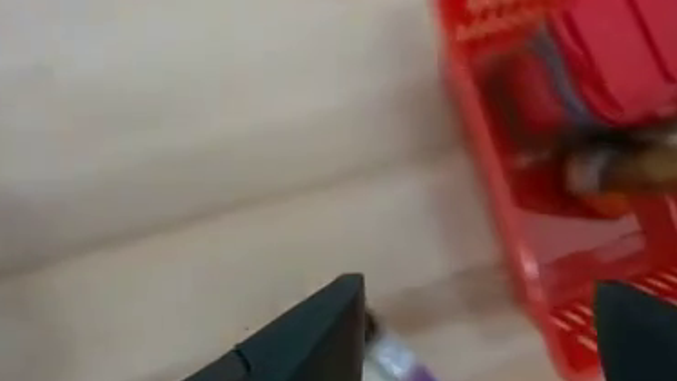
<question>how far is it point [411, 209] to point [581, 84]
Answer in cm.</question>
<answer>9.8</answer>
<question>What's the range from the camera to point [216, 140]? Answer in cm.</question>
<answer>25.4</answer>
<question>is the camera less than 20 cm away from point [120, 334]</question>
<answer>no</answer>
